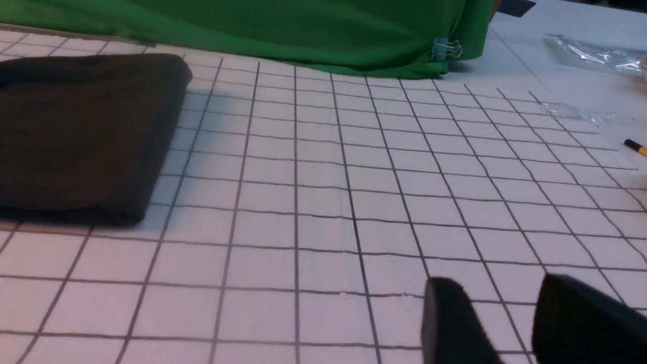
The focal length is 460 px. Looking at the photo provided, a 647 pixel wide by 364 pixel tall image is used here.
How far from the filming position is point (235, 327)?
0.276 meters

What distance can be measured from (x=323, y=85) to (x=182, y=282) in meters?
0.370

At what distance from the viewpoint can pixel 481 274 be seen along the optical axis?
340mm

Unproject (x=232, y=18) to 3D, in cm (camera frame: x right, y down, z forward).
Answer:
(-13.6, -23.3, 62.3)

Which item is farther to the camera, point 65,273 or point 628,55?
point 628,55

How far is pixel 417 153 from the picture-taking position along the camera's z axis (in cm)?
48.0

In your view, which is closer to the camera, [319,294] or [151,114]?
[319,294]

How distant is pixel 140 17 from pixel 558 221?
55.6 centimetres

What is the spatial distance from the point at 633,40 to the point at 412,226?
0.939 meters

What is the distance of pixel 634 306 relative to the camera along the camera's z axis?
13.02 inches

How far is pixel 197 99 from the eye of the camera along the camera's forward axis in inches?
20.45

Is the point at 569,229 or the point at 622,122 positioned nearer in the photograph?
the point at 569,229

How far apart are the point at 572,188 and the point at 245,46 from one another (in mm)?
449

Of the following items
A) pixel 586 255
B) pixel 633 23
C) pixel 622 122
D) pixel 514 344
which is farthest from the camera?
pixel 633 23

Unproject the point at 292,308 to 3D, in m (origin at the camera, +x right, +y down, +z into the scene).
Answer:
(-0.026, 0.075, 0.292)

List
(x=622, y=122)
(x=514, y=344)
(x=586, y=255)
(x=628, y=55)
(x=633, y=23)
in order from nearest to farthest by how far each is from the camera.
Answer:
(x=514, y=344)
(x=586, y=255)
(x=622, y=122)
(x=628, y=55)
(x=633, y=23)

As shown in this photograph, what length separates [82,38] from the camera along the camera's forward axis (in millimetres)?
606

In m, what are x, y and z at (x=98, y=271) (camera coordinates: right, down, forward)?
(-0.153, 0.053, 0.300)

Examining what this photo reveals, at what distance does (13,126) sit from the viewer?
358 millimetres

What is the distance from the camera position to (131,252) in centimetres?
31.8

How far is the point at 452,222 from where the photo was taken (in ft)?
1.266

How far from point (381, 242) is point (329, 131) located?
181 mm

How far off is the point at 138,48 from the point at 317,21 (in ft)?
0.786
